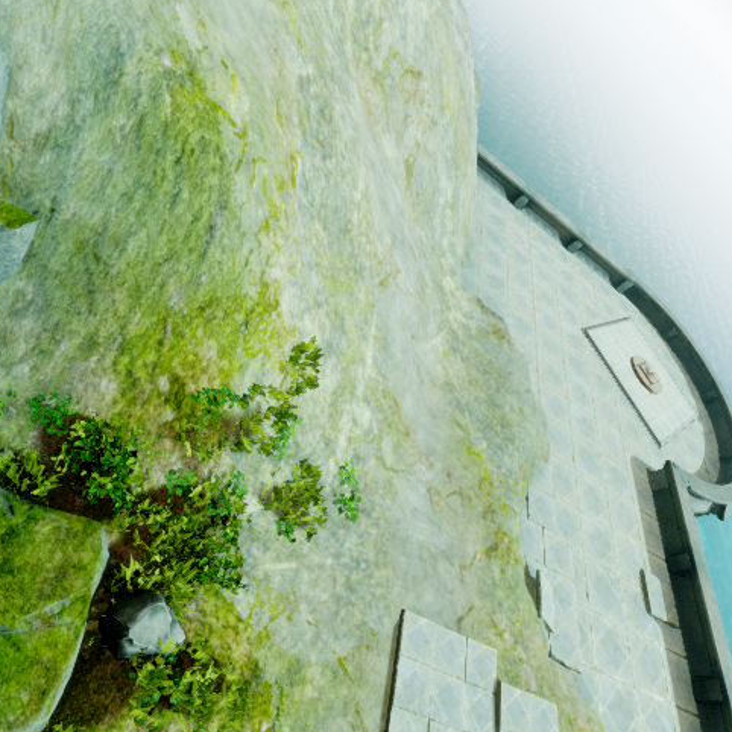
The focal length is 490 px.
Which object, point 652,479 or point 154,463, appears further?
point 652,479

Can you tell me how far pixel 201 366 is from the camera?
7120 millimetres

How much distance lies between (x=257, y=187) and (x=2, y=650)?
634 centimetres

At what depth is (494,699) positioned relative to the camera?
9.05m

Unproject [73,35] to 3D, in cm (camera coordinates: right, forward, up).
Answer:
(-287, 484, 321)

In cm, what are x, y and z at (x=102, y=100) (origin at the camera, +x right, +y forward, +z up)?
(-279, 518, 277)

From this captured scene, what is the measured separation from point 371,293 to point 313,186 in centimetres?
306

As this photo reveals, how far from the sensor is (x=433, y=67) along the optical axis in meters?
15.2

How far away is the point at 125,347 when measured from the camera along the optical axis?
642 cm

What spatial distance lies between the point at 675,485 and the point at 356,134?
15.9m

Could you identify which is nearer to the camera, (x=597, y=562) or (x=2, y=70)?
(x=2, y=70)

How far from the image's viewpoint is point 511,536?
39.1 feet

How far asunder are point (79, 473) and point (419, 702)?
22.4ft

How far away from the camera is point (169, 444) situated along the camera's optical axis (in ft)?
23.5

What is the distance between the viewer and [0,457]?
5.90 metres

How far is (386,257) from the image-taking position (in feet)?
38.1

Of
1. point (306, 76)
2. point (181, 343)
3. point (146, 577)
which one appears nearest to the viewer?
point (146, 577)

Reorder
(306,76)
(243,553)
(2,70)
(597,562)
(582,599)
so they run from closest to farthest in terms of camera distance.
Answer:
(2,70) < (243,553) < (306,76) < (582,599) < (597,562)

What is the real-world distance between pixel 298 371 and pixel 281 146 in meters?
3.50

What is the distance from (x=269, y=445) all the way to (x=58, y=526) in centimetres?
341

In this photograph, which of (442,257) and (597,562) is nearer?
(597,562)

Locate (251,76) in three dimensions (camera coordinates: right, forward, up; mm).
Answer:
(-1565, 6772, 3844)

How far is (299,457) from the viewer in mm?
8905
